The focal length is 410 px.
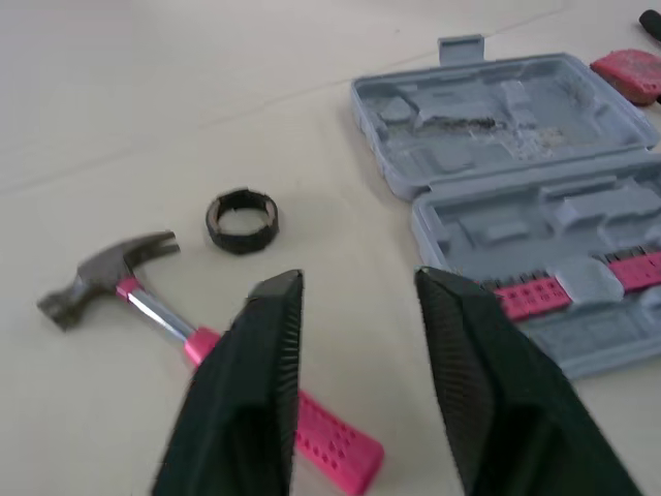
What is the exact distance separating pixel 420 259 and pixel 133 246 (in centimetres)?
16.4

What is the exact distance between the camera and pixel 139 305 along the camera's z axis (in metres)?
0.212

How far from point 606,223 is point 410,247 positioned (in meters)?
0.121

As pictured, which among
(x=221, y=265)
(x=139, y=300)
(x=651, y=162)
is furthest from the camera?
(x=651, y=162)

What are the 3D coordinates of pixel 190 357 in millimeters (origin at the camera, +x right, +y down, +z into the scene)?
(-66, 52, 195)

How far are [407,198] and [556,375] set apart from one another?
214 millimetres

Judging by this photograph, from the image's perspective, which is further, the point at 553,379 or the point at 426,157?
the point at 426,157

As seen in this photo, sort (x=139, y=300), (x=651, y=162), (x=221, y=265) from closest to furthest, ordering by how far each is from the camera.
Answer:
1. (x=139, y=300)
2. (x=221, y=265)
3. (x=651, y=162)

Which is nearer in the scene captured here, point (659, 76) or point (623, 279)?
point (623, 279)

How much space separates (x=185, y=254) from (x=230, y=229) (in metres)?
0.031

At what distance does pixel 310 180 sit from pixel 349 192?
0.029 meters

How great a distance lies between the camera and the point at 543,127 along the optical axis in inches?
12.40

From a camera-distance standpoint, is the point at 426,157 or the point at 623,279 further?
the point at 426,157

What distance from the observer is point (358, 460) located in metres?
0.163

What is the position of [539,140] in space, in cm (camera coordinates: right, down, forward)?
(16.0, -8.3, 30.5)

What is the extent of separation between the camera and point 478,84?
344 millimetres

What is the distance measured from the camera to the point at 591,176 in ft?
0.861

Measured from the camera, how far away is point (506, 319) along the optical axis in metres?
0.069

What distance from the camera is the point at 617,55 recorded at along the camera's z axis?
0.362 meters

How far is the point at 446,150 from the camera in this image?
0.298 meters

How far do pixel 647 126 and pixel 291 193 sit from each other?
0.846 ft

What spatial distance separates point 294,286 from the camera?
0.085 metres

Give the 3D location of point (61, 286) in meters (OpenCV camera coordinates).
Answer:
(-0.151, 0.021, 0.228)
